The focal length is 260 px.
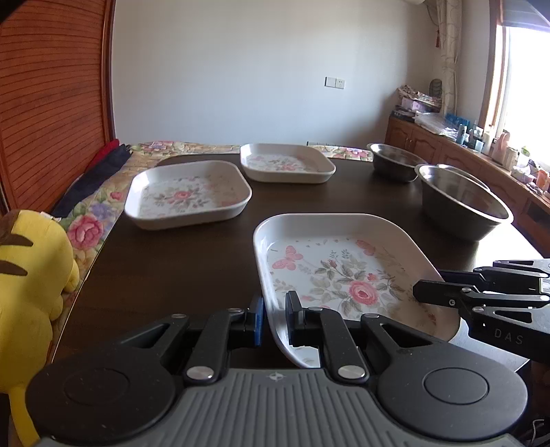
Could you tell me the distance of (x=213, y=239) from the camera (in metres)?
0.255

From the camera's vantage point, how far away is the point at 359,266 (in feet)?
0.688

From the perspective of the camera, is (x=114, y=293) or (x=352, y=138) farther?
(x=352, y=138)

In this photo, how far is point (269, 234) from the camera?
0.212 meters

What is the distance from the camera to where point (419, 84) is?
73.35 inches

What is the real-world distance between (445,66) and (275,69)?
4.800 ft

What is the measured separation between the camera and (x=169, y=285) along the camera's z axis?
7.84 inches

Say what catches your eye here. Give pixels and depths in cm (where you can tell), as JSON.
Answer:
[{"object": "dark table", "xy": [172, 268], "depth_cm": 21.5}, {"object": "yellow plush toy", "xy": [31, 275]}, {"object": "large steel bowl", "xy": [461, 203]}, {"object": "cluttered wooden sideboard", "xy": [447, 148], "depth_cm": 141.9}]

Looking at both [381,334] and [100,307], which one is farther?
[100,307]

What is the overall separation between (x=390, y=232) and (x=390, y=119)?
234.2 centimetres

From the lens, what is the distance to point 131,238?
24.2cm

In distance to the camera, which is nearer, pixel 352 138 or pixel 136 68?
pixel 136 68

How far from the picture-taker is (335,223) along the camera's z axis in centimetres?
23.0

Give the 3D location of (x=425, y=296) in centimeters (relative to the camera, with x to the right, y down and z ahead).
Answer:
(10.8, 4.2, 16.7)

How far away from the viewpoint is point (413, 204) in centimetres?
37.1

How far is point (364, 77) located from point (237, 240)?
7.384ft

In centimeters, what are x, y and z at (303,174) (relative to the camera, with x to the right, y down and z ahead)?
(3.3, -9.4, 36.2)

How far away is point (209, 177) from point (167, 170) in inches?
2.65
